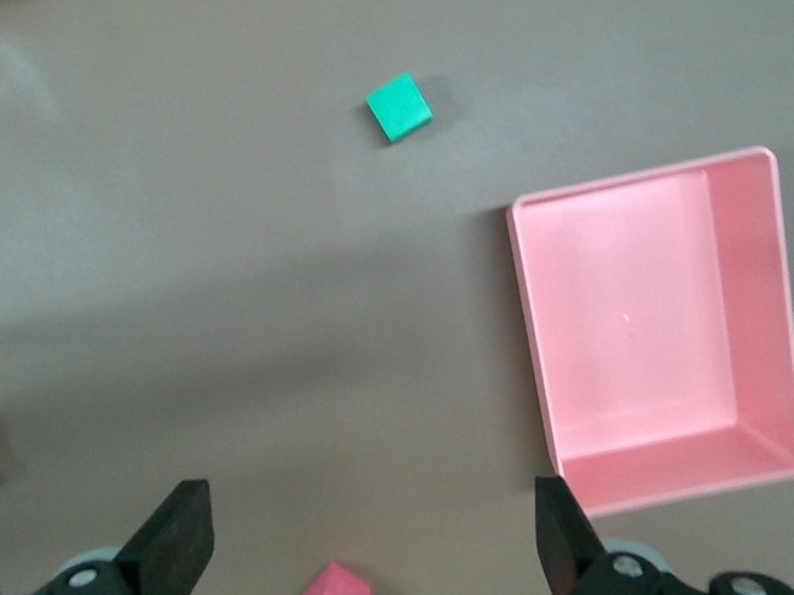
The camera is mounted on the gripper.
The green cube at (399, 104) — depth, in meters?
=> 0.54 meters
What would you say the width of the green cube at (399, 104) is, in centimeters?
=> 5 centimeters
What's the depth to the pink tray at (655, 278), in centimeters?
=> 61 centimeters
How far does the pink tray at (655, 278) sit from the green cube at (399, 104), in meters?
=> 0.34 meters
